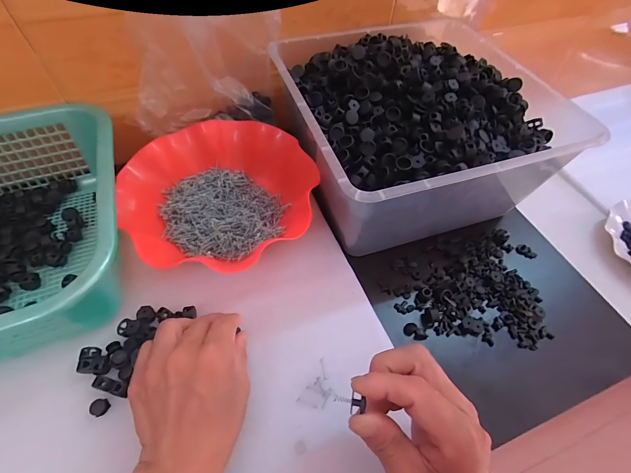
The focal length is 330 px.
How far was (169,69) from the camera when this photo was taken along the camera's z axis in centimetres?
38.1

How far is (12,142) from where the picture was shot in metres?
0.40

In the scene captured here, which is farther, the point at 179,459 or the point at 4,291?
the point at 4,291

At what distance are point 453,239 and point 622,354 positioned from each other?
8.08 inches

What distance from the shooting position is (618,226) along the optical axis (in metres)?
0.56

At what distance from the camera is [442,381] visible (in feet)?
0.71

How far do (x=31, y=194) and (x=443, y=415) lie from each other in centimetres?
51.3

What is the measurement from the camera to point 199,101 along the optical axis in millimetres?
418

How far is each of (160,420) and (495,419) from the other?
30.4cm

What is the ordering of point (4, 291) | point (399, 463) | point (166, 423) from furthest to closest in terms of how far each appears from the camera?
point (4, 291)
point (166, 423)
point (399, 463)

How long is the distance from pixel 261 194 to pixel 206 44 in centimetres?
18.1

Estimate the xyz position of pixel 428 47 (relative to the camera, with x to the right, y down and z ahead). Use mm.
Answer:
(147, -245, 423)

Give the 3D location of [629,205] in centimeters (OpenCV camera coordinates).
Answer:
(55.1, -5.5, 57.1)

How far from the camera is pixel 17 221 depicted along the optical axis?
1.279ft

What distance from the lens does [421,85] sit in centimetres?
36.8

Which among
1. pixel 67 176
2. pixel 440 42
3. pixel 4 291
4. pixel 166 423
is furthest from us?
pixel 440 42

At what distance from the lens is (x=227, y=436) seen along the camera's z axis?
241 millimetres

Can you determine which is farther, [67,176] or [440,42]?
[440,42]

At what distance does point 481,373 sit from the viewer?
33.7 cm

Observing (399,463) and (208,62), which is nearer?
(399,463)

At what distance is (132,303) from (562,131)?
1.666 ft

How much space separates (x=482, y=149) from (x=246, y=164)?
0.29 m

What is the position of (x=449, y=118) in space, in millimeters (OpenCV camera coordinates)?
(140, -124, 341)
